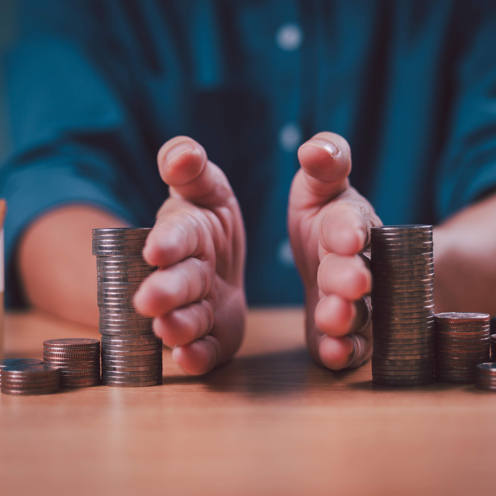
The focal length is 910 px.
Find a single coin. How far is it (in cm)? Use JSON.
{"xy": [131, 362], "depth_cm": 36.4}
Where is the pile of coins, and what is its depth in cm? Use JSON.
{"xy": [403, 304], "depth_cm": 35.3}
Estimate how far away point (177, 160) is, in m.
0.37
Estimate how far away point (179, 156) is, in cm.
37.3
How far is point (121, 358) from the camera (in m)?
0.36
